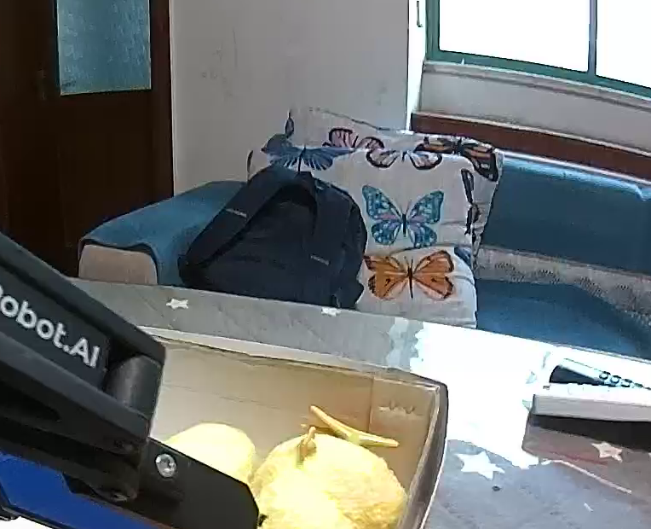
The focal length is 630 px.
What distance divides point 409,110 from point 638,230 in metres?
0.785

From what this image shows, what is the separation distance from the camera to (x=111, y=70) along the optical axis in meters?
2.406

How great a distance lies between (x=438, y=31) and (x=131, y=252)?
68.88 inches

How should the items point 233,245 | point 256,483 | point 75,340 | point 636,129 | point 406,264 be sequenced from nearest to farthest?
point 75,340, point 256,483, point 233,245, point 406,264, point 636,129

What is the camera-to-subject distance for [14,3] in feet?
7.268

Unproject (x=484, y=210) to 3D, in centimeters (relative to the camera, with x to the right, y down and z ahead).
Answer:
(43.4, -15.9, 170.1)

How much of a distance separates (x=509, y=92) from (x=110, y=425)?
2455mm

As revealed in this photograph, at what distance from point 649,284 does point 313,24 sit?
1.255 meters

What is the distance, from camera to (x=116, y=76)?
2.409 m

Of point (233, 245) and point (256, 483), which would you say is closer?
point (256, 483)

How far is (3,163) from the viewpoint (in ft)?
7.590

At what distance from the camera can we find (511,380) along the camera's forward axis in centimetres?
45.7

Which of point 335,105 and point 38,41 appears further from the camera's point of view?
point 38,41

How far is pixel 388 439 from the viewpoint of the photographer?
0.918ft

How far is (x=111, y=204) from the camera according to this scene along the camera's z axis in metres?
2.405

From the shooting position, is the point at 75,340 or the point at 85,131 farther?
the point at 85,131

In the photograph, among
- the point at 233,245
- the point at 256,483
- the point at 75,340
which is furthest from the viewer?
the point at 233,245

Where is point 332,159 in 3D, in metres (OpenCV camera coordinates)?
(0.024, -0.277, 1.655)

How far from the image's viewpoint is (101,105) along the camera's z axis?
2.328m

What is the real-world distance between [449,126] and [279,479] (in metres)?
1.944

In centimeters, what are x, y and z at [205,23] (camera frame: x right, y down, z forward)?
(-35.8, -81.4, 198.3)

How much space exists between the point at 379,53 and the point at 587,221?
78.8cm

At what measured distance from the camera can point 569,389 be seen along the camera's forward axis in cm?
39.6
